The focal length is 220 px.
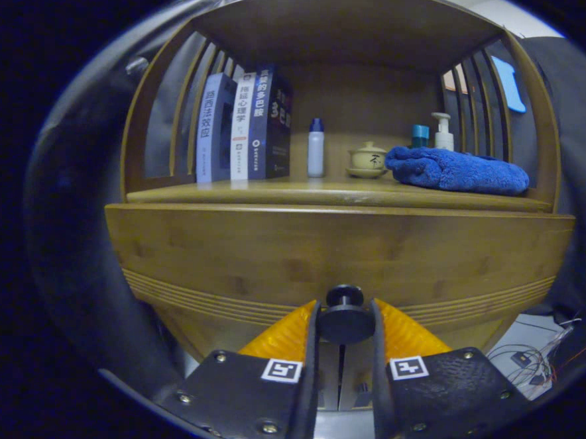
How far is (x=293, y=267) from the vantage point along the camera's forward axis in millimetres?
171

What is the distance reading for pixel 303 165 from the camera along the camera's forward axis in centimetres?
49.9

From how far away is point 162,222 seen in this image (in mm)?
188

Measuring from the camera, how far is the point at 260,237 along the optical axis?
170mm

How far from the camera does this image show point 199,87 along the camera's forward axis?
0.299m

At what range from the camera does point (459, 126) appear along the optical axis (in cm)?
34.0

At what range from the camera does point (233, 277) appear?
18.6cm

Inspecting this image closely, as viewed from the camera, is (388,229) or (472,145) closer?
(388,229)

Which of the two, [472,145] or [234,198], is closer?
[234,198]

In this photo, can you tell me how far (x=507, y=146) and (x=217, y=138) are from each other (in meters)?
0.491

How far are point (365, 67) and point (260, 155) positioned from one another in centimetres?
40.7

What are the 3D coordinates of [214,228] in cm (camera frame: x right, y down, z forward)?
(-6.8, 0.8, 17.7)

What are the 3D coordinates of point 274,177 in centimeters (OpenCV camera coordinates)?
(-3.8, -9.0, 40.6)

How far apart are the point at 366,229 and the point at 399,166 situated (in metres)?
0.177

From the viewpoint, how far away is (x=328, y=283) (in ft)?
0.552

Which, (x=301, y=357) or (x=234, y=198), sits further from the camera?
(x=234, y=198)

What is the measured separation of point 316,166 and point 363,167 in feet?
0.295
